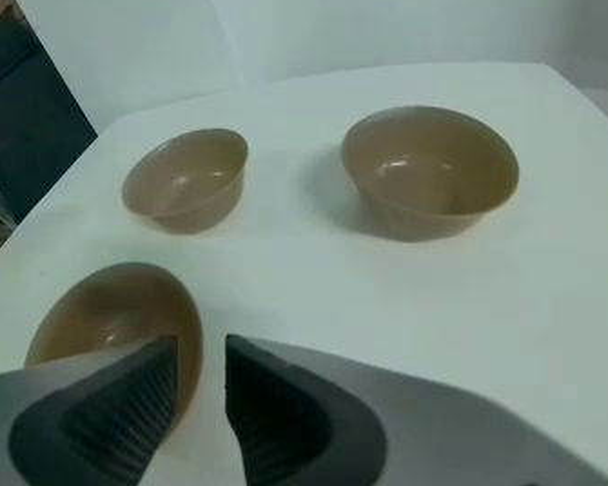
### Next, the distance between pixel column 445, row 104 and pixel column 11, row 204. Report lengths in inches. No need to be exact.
44 inches

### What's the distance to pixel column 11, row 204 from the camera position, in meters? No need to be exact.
0.54 meters

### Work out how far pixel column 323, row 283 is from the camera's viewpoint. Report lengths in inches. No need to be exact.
7 inches

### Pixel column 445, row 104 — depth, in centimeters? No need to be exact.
30 centimeters

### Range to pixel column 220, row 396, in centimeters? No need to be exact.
14 centimeters

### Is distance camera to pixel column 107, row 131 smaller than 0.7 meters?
yes

